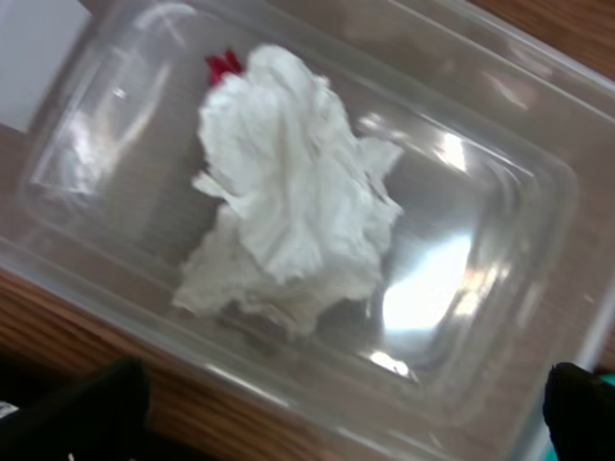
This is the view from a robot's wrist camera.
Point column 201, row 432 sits 0.273m from the camera.
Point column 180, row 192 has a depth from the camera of 0.279m.
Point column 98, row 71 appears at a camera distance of 0.282m.
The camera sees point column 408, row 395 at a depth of 0.265m.
